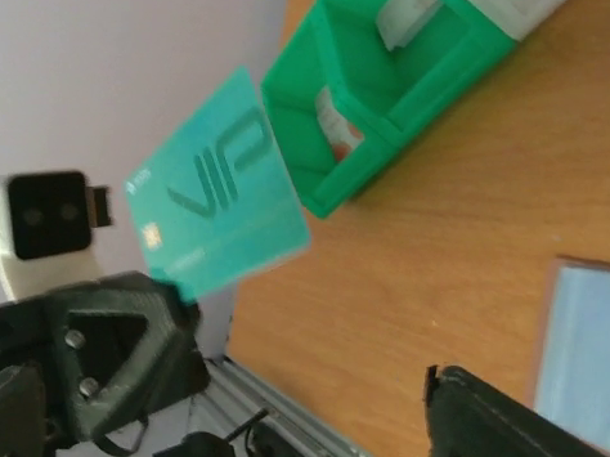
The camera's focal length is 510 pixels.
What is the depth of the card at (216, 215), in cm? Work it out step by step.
True span ≈ 5.4 cm
Endpoints: (181, 124), (240, 276)
Span in pixels = √((240 − 181)² + (276 − 124)²) = 163 px
Distance = focal length × true span / span in pixels = 510 × 5.4 / 163 = 16.9 cm
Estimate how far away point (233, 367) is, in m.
0.71
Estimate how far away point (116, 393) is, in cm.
19.7
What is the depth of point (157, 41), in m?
0.75
